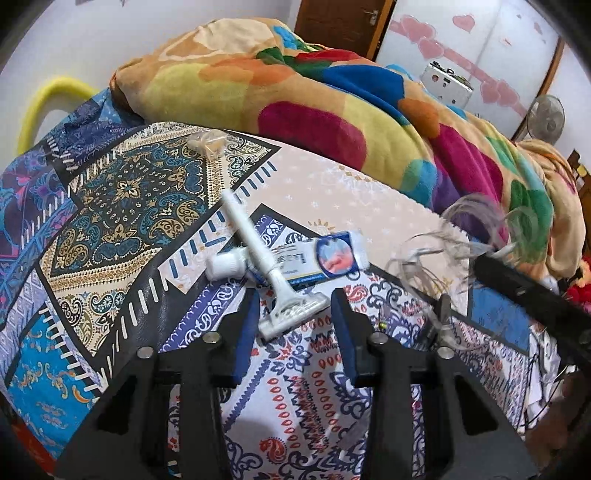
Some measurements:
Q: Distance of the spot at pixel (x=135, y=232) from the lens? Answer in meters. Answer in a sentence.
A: Along the camera's viewing axis, the spot at pixel (x=135, y=232) is 0.137 meters out.
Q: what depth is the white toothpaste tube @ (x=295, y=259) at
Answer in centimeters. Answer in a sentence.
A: From the viewpoint of this photo, the white toothpaste tube @ (x=295, y=259) is 14.0 centimeters away.
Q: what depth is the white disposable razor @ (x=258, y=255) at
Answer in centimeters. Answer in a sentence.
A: The white disposable razor @ (x=258, y=255) appears at a camera distance of 12.6 centimeters.
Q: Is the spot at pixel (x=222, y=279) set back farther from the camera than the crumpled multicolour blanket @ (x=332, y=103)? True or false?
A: false
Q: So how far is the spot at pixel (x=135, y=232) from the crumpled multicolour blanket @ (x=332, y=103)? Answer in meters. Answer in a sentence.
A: Taking depth into account, the spot at pixel (x=135, y=232) and the crumpled multicolour blanket @ (x=332, y=103) are 0.250 meters apart.
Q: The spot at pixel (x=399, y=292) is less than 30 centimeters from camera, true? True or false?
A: true
